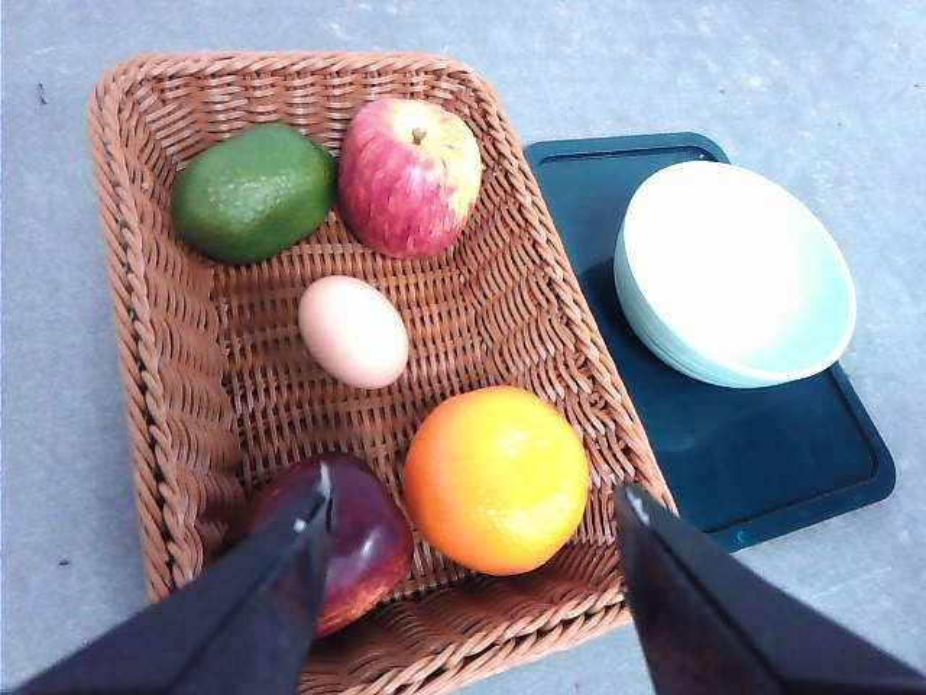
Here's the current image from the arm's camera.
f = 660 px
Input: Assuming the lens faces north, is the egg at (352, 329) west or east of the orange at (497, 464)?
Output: west
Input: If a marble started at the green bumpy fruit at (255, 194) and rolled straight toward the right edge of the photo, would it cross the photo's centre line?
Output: yes
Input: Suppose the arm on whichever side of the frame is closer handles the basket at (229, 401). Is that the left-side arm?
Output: yes
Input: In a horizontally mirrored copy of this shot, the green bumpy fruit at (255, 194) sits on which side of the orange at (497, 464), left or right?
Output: right
